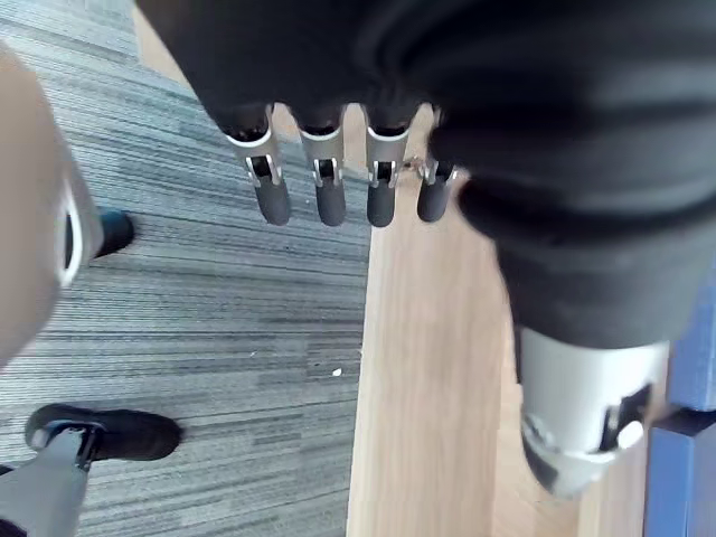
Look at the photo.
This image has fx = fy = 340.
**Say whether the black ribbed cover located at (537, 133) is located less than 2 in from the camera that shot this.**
yes

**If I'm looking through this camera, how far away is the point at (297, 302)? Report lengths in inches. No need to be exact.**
25 in

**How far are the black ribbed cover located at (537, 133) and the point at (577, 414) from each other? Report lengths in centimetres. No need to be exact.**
5 cm

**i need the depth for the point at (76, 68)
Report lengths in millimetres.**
478 mm

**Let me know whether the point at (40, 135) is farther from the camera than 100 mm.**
yes

